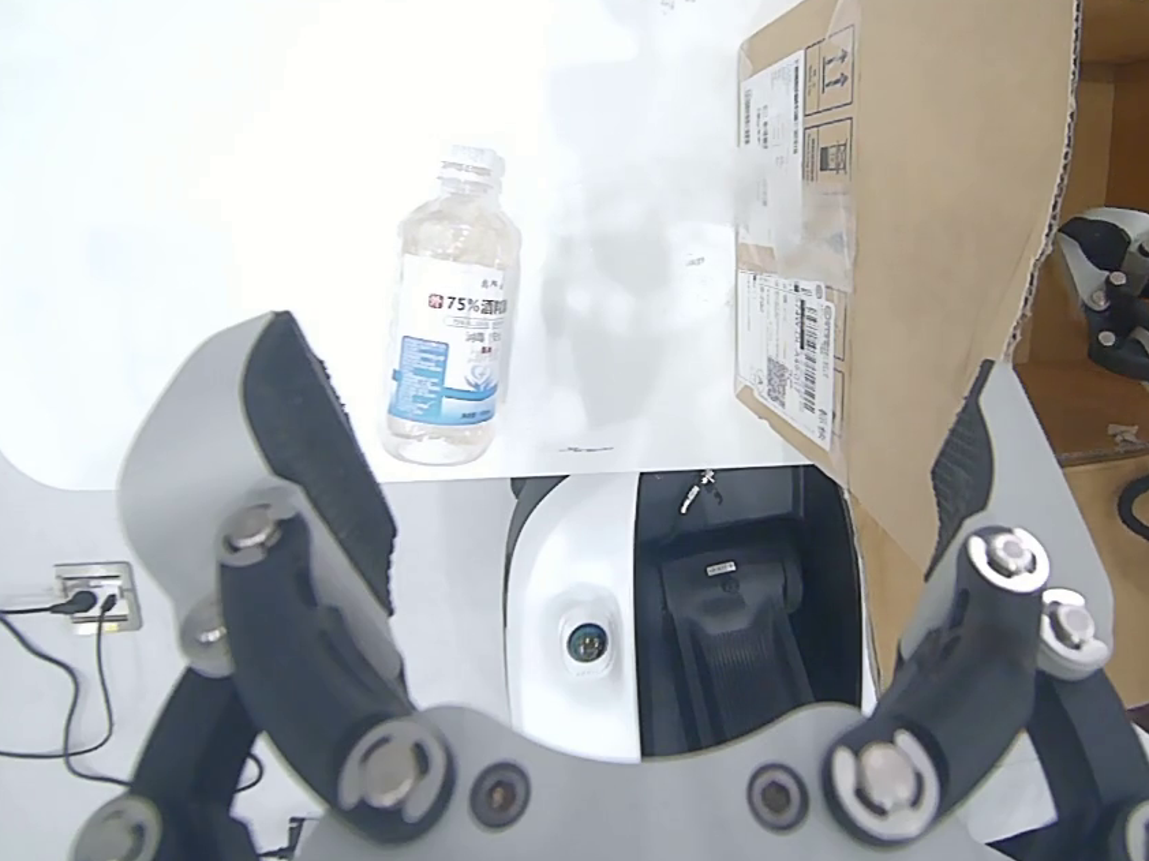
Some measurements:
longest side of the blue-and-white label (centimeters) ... 8.9
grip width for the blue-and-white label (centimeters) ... 5.9
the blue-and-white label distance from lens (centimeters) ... 35.3
